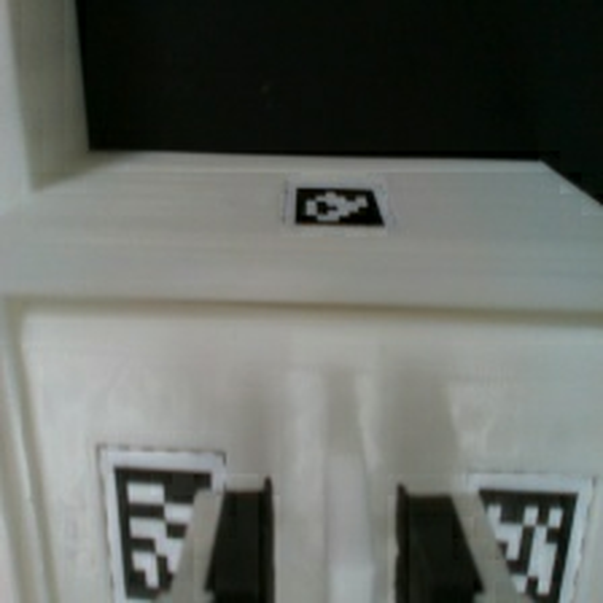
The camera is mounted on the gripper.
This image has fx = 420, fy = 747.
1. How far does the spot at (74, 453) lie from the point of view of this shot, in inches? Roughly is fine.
3 inches
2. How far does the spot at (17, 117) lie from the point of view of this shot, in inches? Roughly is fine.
4 inches
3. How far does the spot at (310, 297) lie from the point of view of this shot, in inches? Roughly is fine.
3 inches
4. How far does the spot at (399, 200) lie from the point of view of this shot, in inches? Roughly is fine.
4 inches
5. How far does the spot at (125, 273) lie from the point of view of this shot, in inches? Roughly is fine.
3 inches
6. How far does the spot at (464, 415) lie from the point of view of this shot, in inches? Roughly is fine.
3 inches
